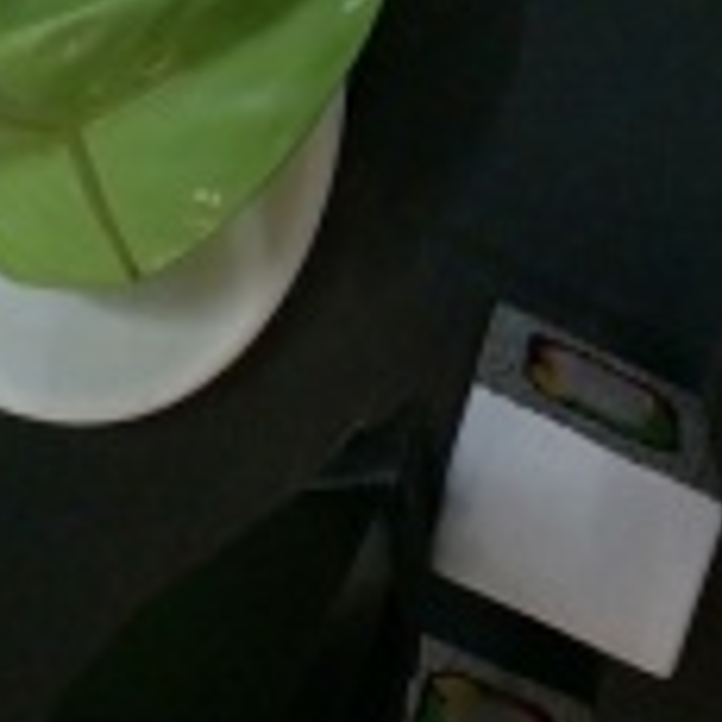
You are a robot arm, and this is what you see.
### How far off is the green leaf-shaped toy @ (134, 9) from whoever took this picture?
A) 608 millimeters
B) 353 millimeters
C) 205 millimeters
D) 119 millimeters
D

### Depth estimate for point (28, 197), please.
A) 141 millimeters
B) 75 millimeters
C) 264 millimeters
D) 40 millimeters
A

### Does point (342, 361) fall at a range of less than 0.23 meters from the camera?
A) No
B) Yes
B

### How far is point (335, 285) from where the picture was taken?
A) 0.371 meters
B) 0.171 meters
B

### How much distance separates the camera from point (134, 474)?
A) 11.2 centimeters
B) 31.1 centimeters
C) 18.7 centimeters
C

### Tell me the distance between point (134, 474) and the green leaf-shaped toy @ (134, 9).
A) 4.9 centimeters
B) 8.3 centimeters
B

